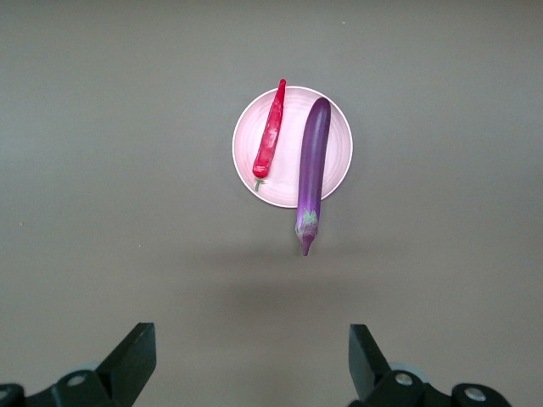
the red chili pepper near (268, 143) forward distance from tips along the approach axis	15.3 in
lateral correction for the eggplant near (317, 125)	right
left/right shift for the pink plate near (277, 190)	right: 0.6 in
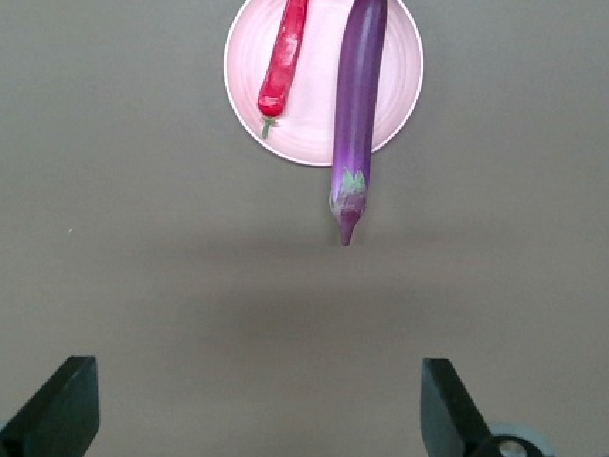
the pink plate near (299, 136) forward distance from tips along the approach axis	16.1 in
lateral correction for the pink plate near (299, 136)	right
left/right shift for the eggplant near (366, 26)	right: 2.9 in
